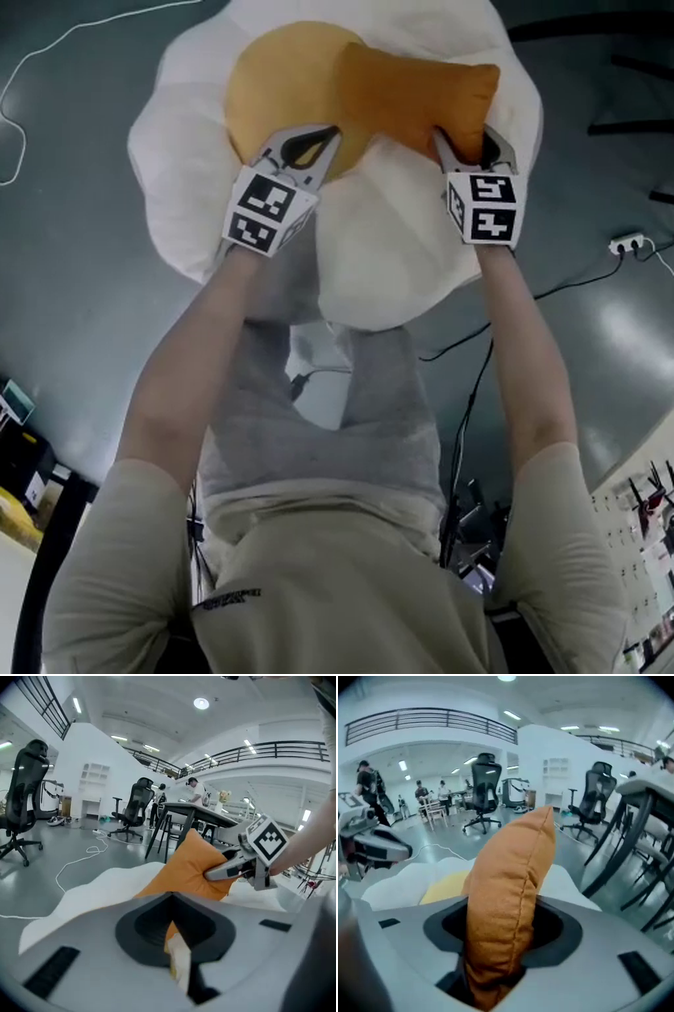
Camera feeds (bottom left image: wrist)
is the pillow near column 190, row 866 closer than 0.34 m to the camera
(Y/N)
Y
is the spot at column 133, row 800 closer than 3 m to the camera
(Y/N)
Y
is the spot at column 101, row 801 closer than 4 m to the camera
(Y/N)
Y
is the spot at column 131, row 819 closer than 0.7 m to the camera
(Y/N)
N
